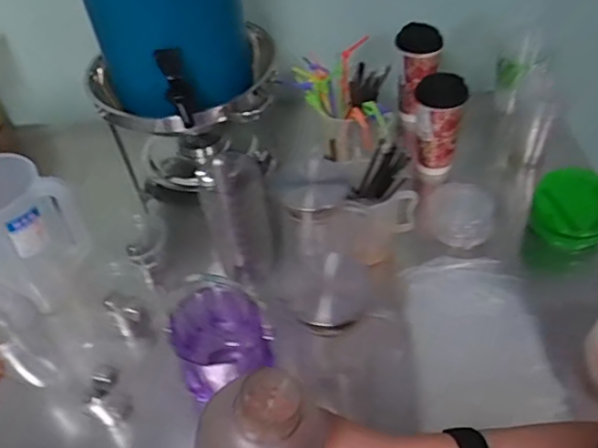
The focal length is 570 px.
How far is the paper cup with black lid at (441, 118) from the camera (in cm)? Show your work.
Edge pixels: (441, 72), (441, 175)
Actual span ≈ 19.1 cm
Span in pixels = 175 - 72 = 103 px
Depth = focal length * actual span / span in pixels = 570 * 19.1 / 103 = 105.7 cm
